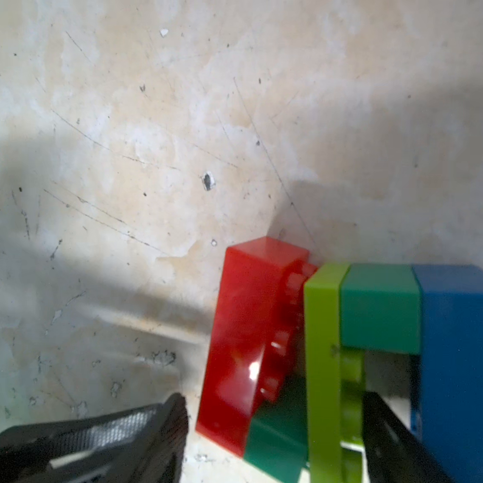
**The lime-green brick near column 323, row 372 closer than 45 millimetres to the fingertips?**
yep

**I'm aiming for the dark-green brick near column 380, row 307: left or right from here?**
right

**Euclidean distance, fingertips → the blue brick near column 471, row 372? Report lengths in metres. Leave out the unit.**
0.060

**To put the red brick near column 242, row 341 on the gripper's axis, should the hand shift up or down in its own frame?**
up

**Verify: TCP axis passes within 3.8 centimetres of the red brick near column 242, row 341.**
yep

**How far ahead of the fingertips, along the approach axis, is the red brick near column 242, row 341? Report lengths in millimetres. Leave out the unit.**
7

